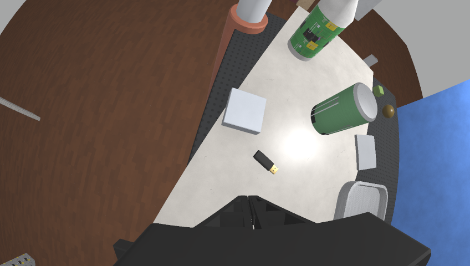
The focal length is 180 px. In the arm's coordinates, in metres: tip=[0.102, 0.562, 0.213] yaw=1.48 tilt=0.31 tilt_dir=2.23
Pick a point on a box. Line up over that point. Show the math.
Box: pixel (244, 111)
Where the gripper would land: (219, 183)
Error right in the picture ≈ 0.035 m
Error up in the picture ≈ 0.111 m
Picture right, in the arm's axes = (cos(yaw), sin(yaw)) = (cos(1.48), sin(1.48)) = (0.091, 0.996)
Picture up, in the arm's axes = (-sin(yaw), cos(yaw)) = (-0.996, 0.091)
Move = error right · picture right + error up · picture up = 0.035 · (0.091, 0.996) + 0.111 · (-0.996, 0.091) = (-0.107, 0.045) m
New position = tip + move = (0.102, 0.562) + (-0.107, 0.045) = (-0.005, 0.607) m
Distance to move = √((-0.107)² + 0.045²) = 0.116 m
Already lined up (within 0.02 m)? 0.116 ≥ 0.02, so no
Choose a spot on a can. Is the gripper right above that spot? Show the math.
Can: pixel (345, 110)
Where the gripper would land: (219, 183)
Error right in the picture ≈ 0.178 m
Error up in the picture ≈ 0.105 m
Picture right, in the arm's axes = (cos(yaw), sin(yaw)) = (cos(1.48), sin(1.48)) = (0.091, 0.996)
Picture up, in the arm's axes = (-sin(yaw), cos(yaw)) = (-0.996, 0.091)
Move = error right · picture right + error up · picture up = 0.178 · (0.091, 0.996) + 0.105 · (-0.996, 0.091) = (-0.088, 0.187) m
New position = tip + move = (0.102, 0.562) + (-0.088, 0.187) = (0.014, 0.749) m
Distance to move = √((-0.088)² + 0.187²) = 0.207 m
Lined up (within 0.02 m)? 0.207 ≥ 0.02, so no
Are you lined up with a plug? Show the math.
Plug: pixel (265, 162)
Where the gripper would land: (219, 183)
Error right in the picture ≈ 0.073 m
Error up in the picture ≈ 0.033 m
Picture right, in the arm's axes = (cos(yaw), sin(yaw)) = (cos(1.48), sin(1.48)) = (0.091, 0.996)
Picture up, in the arm's axes = (-sin(yaw), cos(yaw)) = (-0.996, 0.091)
Move = error right · picture right + error up · picture up = 0.073 · (0.091, 0.996) + 0.033 · (-0.996, 0.091) = (-0.026, 0.076) m
New position = tip + move = (0.102, 0.562) + (-0.026, 0.076) = (0.076, 0.638) m
Distance to move = √((-0.026)² + 0.076²) = 0.080 m
Lined up (within 0.02 m)? 0.080 ≥ 0.02, so no
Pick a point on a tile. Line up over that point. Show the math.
Tile: pixel (365, 152)
Where the gripper would land: (219, 183)
Error right in the picture ≈ 0.349 m
Error up in the picture ≈ 0.048 m
Picture right, in the arm's axes = (cos(yaw), sin(yaw)) = (cos(1.48), sin(1.48)) = (0.091, 0.996)
Picture up, in the arm's axes = (-sin(yaw), cos(yaw)) = (-0.996, 0.091)
Move = error right · picture right + error up · picture up = 0.349 · (0.091, 0.996) + 0.048 · (-0.996, 0.091) = (-0.016, 0.352) m
New position = tip + move = (0.102, 0.562) + (-0.016, 0.352) = (0.086, 0.914) m
Distance to move = √((-0.016)² + 0.352²) = 0.352 m
Already lined up (within 0.02 m)? 0.352 ≥ 0.02, so no
